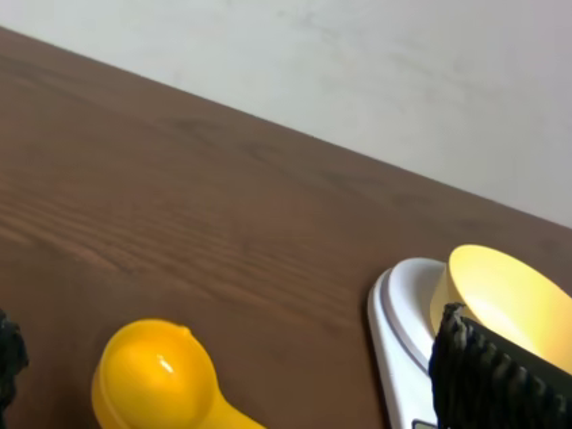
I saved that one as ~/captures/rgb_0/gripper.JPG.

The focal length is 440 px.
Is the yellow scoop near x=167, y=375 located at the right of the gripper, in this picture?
no
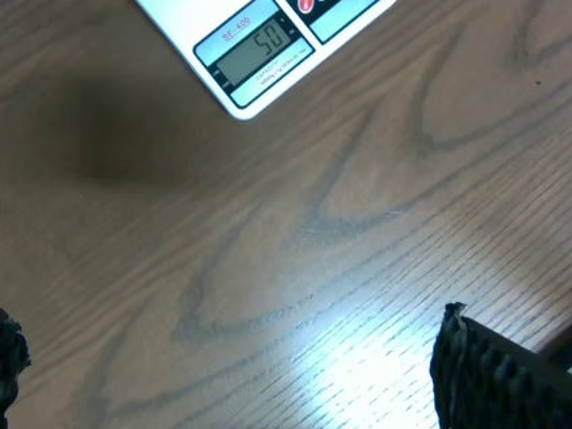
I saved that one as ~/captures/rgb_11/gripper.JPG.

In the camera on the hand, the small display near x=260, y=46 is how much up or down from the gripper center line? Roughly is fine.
up: 1 inch
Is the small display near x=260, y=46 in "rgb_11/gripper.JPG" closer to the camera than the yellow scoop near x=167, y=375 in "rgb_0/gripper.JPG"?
no
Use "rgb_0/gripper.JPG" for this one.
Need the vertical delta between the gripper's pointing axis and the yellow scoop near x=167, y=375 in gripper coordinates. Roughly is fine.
down: 5 inches
